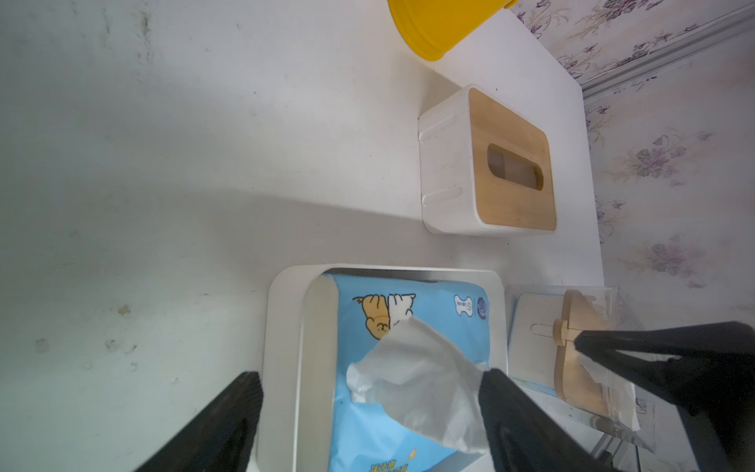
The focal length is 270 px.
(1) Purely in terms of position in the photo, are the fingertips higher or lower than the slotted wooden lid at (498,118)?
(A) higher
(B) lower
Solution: B
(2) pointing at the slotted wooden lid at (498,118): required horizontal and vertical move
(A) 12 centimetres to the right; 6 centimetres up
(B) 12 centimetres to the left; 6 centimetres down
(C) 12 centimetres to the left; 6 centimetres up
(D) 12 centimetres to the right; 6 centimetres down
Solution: A
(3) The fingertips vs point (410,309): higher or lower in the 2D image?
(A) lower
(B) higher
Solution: A
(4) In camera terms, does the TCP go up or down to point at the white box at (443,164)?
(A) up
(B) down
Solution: A
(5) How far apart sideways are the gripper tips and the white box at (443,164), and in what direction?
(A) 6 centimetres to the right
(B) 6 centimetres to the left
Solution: A
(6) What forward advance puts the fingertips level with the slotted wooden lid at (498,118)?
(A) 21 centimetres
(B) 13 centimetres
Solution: A
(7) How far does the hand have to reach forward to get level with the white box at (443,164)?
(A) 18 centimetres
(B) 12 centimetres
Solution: A
